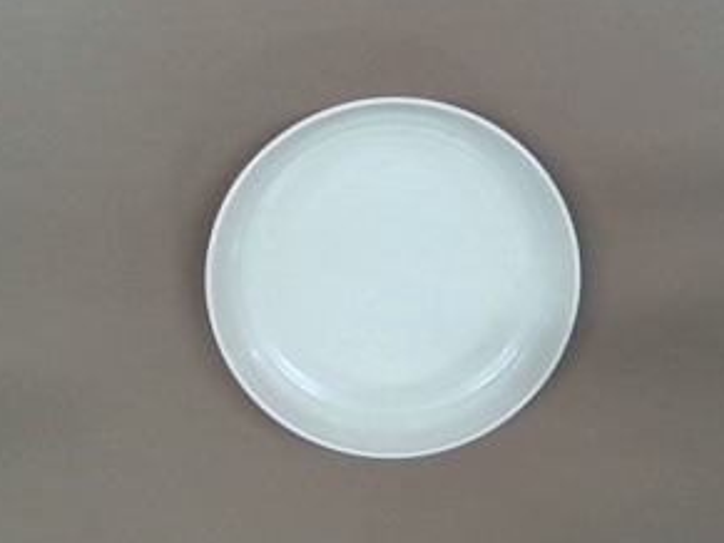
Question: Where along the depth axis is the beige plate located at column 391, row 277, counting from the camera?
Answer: About 529 mm from the camera.

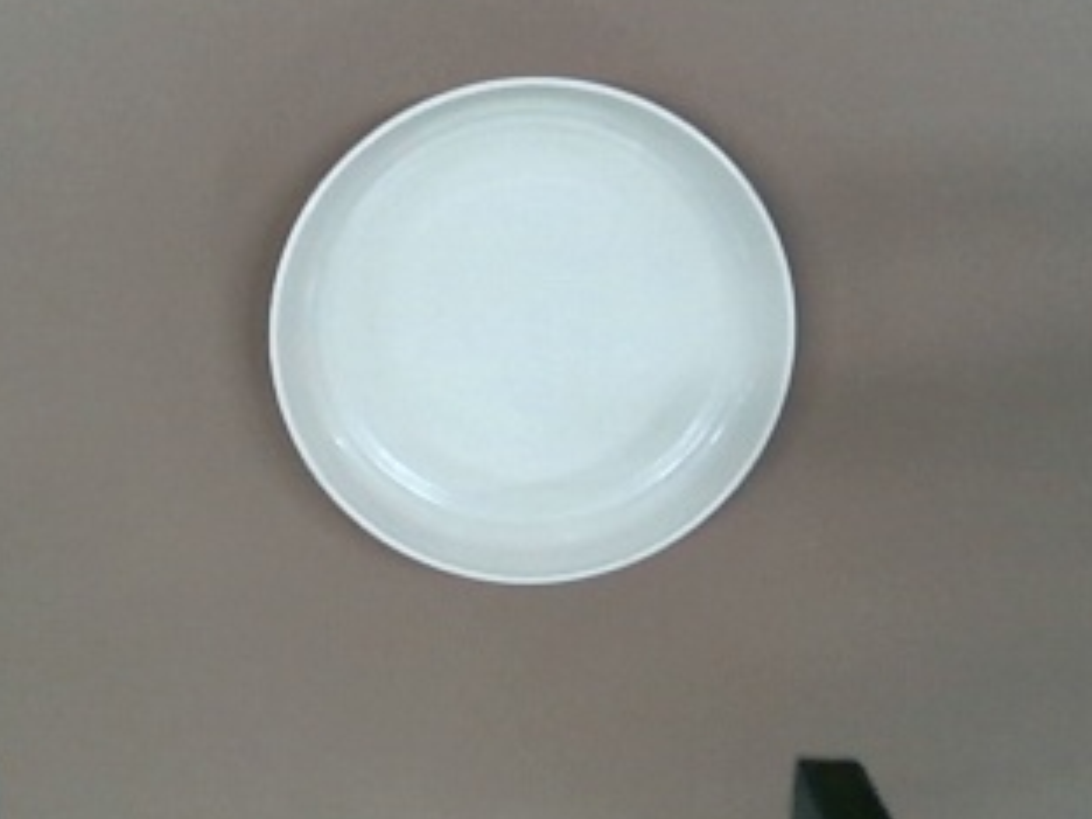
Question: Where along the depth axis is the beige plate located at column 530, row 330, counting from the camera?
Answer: About 530 mm from the camera.

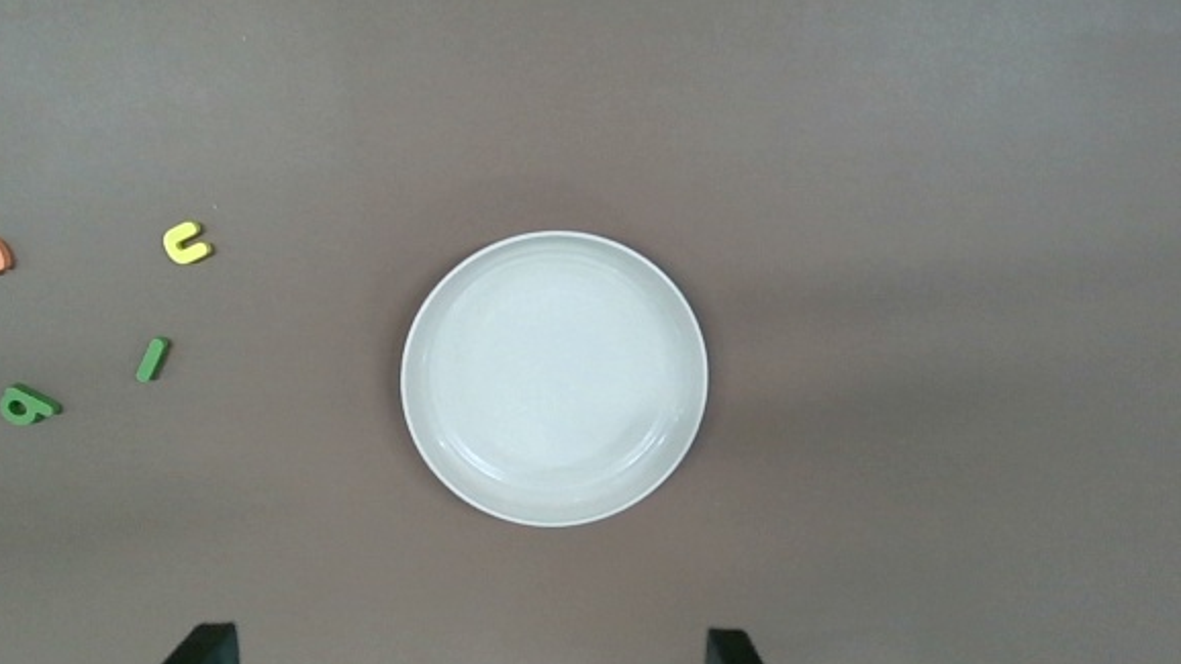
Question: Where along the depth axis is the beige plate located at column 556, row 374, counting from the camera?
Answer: About 529 mm from the camera.

